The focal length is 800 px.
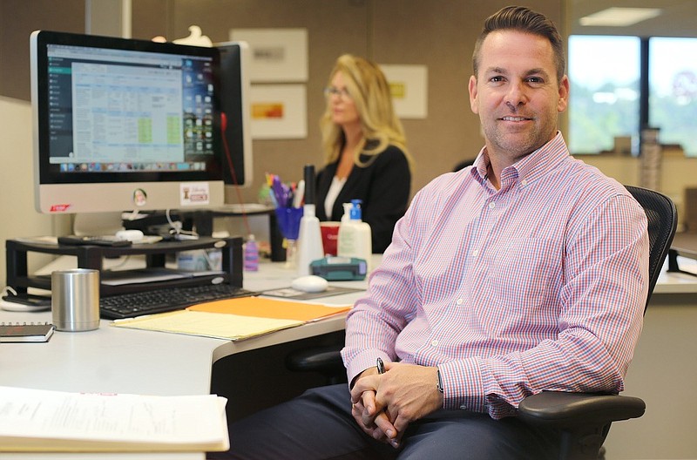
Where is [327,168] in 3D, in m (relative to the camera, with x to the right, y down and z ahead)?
(-0.10, -0.28, 3.57)

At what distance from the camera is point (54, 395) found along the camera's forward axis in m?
1.03

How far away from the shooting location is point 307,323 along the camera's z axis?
5.39 feet

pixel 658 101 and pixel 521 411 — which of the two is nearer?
pixel 521 411

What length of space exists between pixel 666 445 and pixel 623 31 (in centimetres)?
147

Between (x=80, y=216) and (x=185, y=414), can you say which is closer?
(x=185, y=414)

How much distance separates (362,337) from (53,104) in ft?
2.90

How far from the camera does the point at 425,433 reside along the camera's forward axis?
1413mm

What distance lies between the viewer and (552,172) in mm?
1542

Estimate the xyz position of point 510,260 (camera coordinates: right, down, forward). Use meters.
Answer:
(0.30, 0.06, 1.48)

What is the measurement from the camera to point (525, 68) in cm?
157

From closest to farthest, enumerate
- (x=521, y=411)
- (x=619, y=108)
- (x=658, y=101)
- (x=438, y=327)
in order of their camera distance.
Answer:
(x=521, y=411) < (x=438, y=327) < (x=658, y=101) < (x=619, y=108)

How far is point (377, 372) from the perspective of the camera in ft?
5.00

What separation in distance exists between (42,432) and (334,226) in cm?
165

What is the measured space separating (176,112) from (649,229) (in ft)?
3.86

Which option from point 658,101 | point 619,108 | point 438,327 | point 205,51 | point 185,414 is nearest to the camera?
point 185,414

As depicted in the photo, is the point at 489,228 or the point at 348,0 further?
the point at 348,0

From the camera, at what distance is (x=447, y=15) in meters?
4.59

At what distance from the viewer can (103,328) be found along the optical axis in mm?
1552

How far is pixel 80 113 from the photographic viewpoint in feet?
6.10

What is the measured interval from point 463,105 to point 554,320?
3.30 meters

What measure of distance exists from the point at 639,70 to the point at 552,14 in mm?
1380

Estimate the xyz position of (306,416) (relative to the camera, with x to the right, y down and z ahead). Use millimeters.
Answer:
(-83, 368, 1565)
